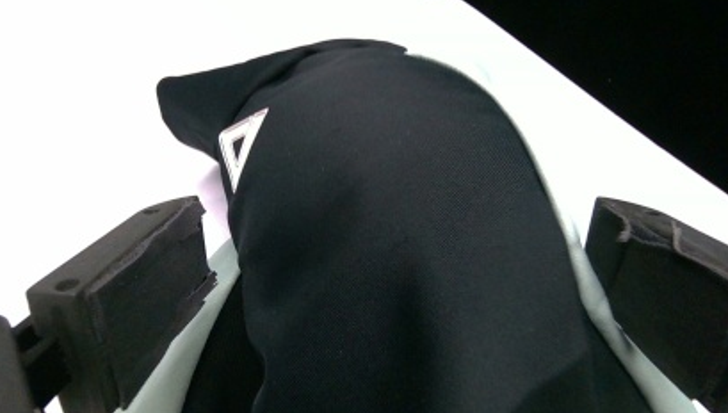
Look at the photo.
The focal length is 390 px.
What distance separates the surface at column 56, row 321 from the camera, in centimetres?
5.7 cm

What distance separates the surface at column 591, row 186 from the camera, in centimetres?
29.7 cm

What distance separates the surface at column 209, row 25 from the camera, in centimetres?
28.5 cm

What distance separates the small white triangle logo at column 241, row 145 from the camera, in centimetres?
9.7 cm

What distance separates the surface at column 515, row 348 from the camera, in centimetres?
6.3 cm

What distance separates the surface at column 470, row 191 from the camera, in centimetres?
7.4 cm

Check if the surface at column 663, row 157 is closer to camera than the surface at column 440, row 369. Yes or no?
no

